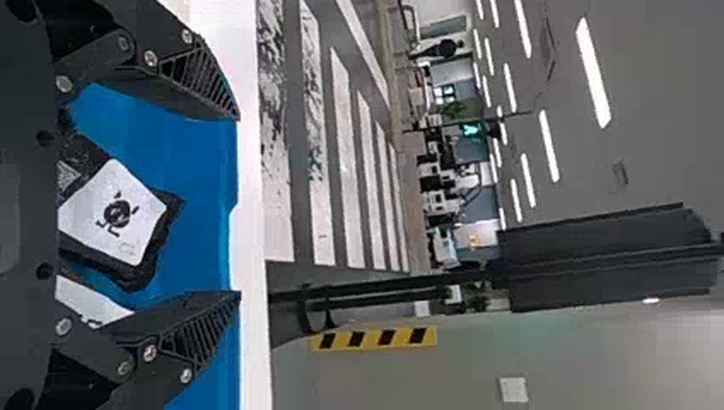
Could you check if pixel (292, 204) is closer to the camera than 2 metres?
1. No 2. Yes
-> 1.
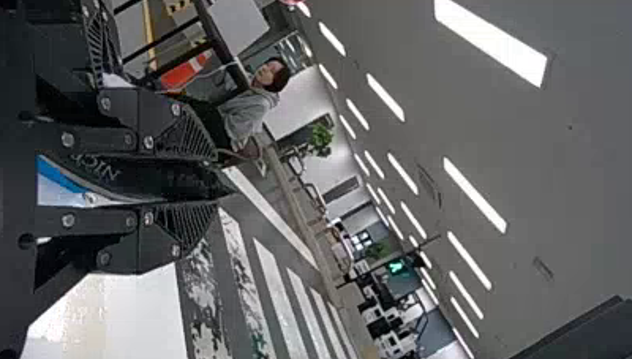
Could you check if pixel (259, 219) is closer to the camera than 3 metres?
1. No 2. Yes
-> 1.
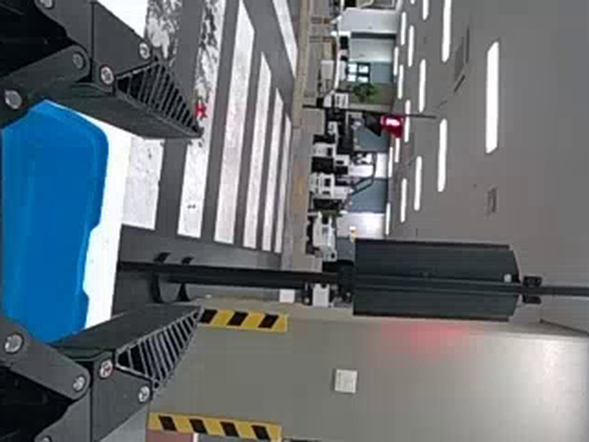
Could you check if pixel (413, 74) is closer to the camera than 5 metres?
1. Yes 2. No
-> 2.
